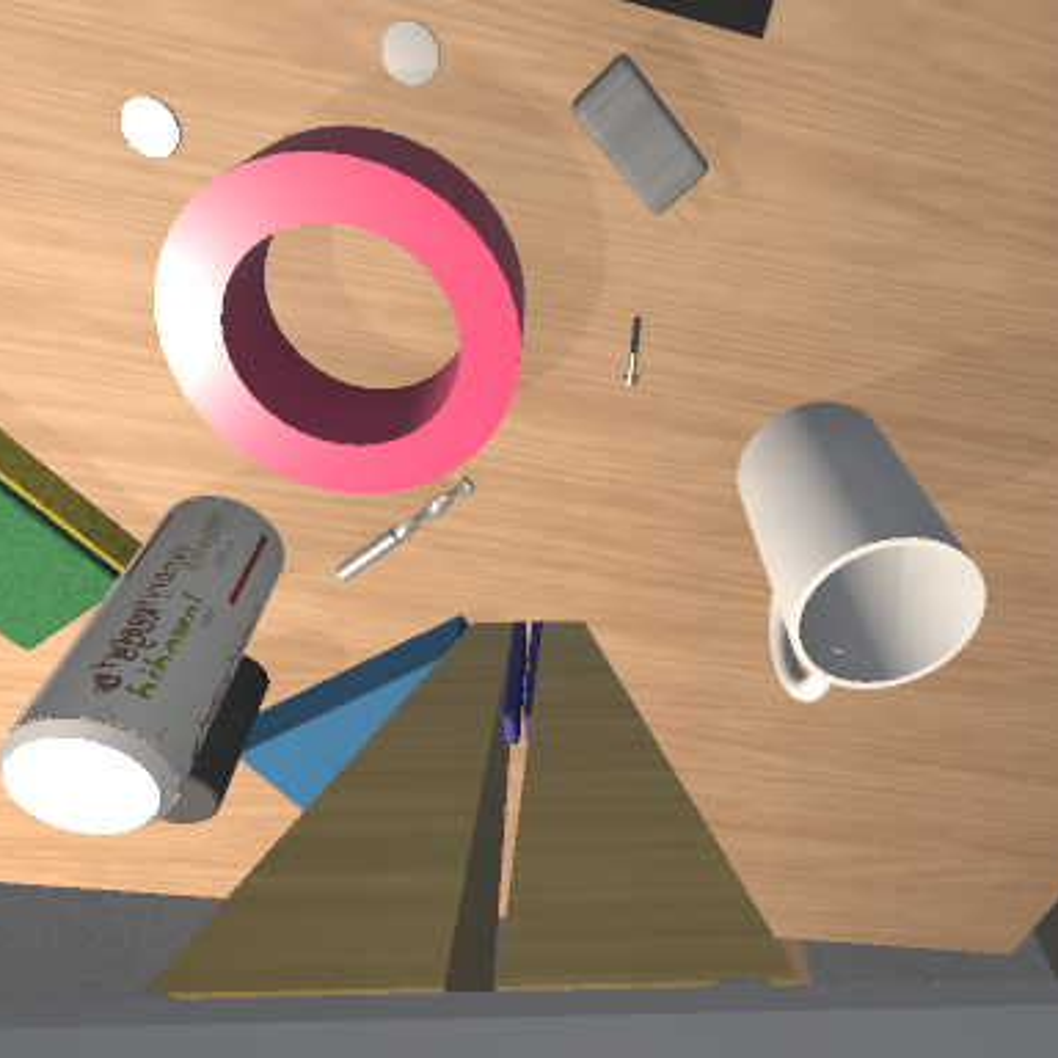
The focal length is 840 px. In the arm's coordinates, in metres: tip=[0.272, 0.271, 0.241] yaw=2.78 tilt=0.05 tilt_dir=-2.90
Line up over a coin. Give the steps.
Coin: at (409, 53)
Going straight down, the gripper lands at: (547, 199)
Offset right in the picture ≈ -0.042 m
Offset up in the picture ≈ 0.046 m
Picture right, in the arm's axes = (cos(yaw), sin(yaw)) = (cos(2.78), sin(2.78)) = (-0.935, 0.354)
Picture up, in the arm's axes = (-sin(yaw), cos(yaw)) = (-0.354, -0.935)
Move = offset right · picture right + offset up · picture up = -0.042 · (-0.935, 0.354) + 0.046 · (-0.354, -0.935) = (0.023, -0.058) m
Target = tip + move = (0.272, 0.271) + (0.023, -0.058) = (0.295, 0.213) m
Length of the move = √(0.023² + (-0.058)²) = 0.062 m
Lined up already (within 0.02 m)? 0.062 ≥ 0.02, so no
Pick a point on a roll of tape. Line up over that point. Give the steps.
Roll of tape: at (263, 365)
Going straight down, the gripper lands at: (547, 199)
Offset right in the picture ≈ -0.103 m
Offset up in the picture ≈ -0.047 m
Picture right, in the arm's axes = (cos(yaw), sin(yaw)) = (cos(2.78), sin(2.78)) = (-0.935, 0.354)
Picture up, in the arm's axes = (-sin(yaw), cos(yaw)) = (-0.354, -0.935)
Move = offset right · picture right + offset up · picture up = -0.103 · (-0.935, 0.354) + (-0.047) · (-0.354, -0.935) = (0.113, 0.007) m
Target = tip + move = (0.272, 0.271) + (0.113, 0.007) = (0.385, 0.278) m
Length of the move = √(0.113² + 0.007²) = 0.113 m
Lined up already (within 0.02 m)? 0.113 ≥ 0.02, so no
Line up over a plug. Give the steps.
Plug: at (640, 136)
Going straight down, the gripper lands at: (547, 199)
Offset right in the picture ≈ 0.031 m
Offset up in the picture ≈ 0.023 m
Picture right, in the arm's axes = (cos(yaw), sin(yaw)) = (cos(2.78), sin(2.78)) = (-0.935, 0.354)
Picture up, in the arm's axes = (-sin(yaw), cos(yaw)) = (-0.354, -0.935)
Move = offset right · picture right + offset up · picture up = 0.031 · (-0.935, 0.354) + 0.023 · (-0.354, -0.935) = (-0.037, -0.011) m
Target = tip + move = (0.272, 0.271) + (-0.037, -0.011) = (0.235, 0.260) m
Length of the move = √((-0.037)² + (-0.011)²) = 0.039 m
Lined up already (within 0.02 m)? 0.039 ≥ 0.02, so no
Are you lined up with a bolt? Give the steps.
Bolt: at (632, 362)
Going straight down, the gripper lands at: (547, 199)
Offset right in the picture ≈ 0.030 m
Offset up in the picture ≈ -0.061 m
Picture right, in the arm's axes = (cos(yaw), sin(yaw)) = (cos(2.78), sin(2.78)) = (-0.935, 0.354)
Picture up, in the arm's axes = (-sin(yaw), cos(yaw)) = (-0.354, -0.935)
Move = offset right · picture right + offset up · picture up = 0.030 · (-0.935, 0.354) + (-0.061) · (-0.354, -0.935) = (-0.006, 0.068) m
Target = tip + move = (0.272, 0.271) + (-0.006, 0.068) = (0.266, 0.339) m
Length of the move = √((-0.006)² + 0.068²) = 0.068 m
Lined up (within 0.02 m)? 0.068 ≥ 0.02, so no
